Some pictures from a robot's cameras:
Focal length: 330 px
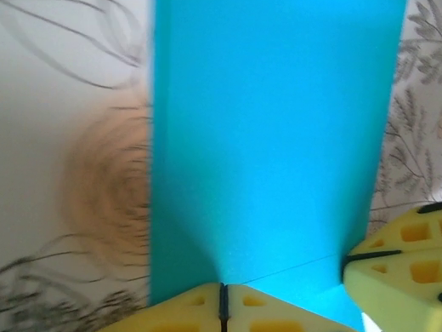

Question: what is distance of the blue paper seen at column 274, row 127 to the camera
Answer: 10 centimeters

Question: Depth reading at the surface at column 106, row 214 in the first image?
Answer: 7 centimeters

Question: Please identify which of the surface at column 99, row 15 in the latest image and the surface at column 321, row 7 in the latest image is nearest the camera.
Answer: the surface at column 99, row 15 in the latest image

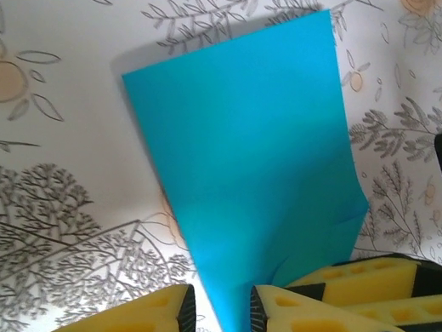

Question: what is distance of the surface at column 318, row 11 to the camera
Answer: 15 centimeters

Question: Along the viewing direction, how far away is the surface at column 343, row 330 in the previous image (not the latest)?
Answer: 6 centimeters

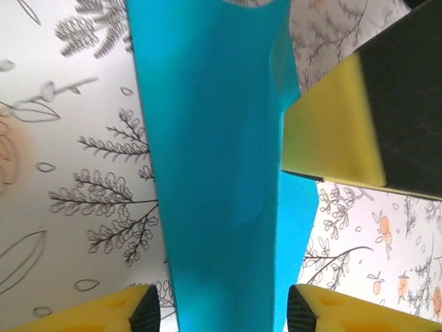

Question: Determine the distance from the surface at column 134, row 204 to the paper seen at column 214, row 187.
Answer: 4 centimeters

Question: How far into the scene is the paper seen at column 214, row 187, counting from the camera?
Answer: 13 centimeters

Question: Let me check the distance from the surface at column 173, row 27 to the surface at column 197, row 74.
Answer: 2 centimeters

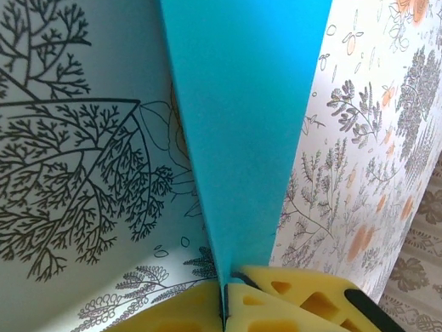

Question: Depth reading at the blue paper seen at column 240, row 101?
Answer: 11 centimeters

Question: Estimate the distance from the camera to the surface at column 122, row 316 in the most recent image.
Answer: 10 centimeters

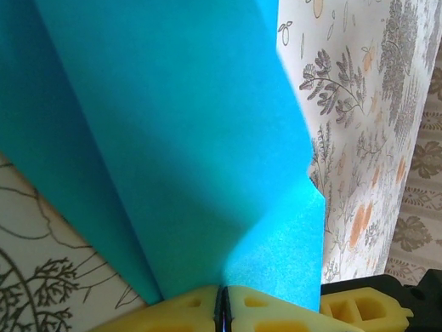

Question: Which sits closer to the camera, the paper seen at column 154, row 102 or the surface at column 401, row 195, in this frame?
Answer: the paper seen at column 154, row 102

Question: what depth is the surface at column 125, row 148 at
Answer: 6 centimeters

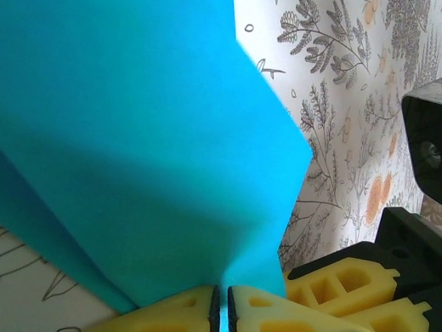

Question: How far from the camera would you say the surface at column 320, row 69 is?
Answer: 14 centimeters

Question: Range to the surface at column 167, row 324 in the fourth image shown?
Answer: 7 centimeters

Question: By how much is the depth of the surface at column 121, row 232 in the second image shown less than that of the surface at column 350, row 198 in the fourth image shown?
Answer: 13 centimeters

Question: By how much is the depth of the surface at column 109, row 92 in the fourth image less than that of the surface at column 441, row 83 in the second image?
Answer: 13 centimeters

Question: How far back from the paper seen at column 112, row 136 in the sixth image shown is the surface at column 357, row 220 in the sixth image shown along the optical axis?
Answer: 17 centimeters

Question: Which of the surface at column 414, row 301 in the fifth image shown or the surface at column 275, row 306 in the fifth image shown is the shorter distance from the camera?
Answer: the surface at column 275, row 306 in the fifth image shown

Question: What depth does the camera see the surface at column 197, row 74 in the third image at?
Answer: 14 centimeters

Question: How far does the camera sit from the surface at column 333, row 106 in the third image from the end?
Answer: 17 centimeters

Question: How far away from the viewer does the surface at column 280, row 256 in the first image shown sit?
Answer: 11 centimeters

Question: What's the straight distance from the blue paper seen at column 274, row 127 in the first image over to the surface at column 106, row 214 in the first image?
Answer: 5 centimeters

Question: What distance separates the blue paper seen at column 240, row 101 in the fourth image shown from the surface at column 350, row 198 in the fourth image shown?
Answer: 17 centimeters

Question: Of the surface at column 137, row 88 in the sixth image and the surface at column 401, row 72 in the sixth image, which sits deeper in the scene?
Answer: the surface at column 401, row 72 in the sixth image

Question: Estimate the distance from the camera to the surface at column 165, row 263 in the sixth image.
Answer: 8 centimeters

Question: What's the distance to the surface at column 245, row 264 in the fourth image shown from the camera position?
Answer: 12 centimeters

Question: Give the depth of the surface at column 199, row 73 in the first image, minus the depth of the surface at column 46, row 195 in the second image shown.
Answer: -2 centimeters

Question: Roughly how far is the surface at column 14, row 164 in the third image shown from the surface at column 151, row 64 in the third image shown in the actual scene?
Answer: 6 centimeters

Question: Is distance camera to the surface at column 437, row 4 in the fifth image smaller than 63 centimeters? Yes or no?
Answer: yes

